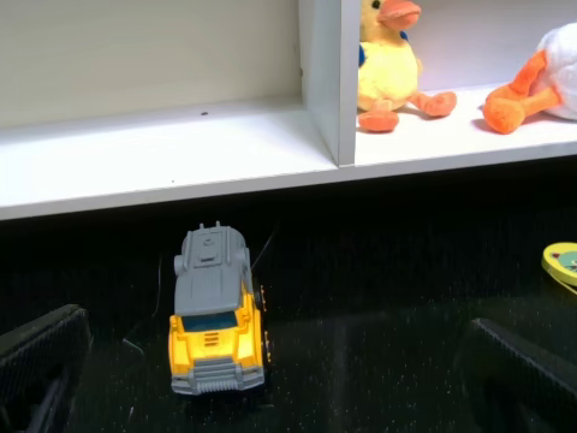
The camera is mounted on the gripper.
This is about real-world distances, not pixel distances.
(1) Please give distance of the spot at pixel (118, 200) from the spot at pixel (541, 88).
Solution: roughly 34.8 centimetres
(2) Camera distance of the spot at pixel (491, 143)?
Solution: roughly 31.5 centimetres
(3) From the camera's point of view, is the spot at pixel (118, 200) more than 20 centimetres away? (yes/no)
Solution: yes
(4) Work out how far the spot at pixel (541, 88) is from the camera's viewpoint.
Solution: roughly 33.1 centimetres
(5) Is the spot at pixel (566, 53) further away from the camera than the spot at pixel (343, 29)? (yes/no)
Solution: yes
